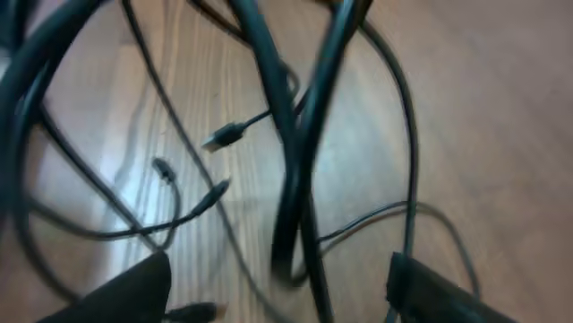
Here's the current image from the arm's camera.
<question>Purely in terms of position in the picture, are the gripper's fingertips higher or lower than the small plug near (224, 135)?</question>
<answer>Lower.</answer>
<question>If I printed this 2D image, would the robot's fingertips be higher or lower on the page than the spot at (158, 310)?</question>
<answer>Higher.</answer>
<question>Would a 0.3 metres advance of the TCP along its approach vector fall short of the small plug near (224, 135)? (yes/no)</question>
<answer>No.</answer>
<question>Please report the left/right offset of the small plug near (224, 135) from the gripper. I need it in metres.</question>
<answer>left by 0.060</answer>
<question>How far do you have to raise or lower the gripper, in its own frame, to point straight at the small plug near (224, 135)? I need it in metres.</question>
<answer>down by 0.025</answer>
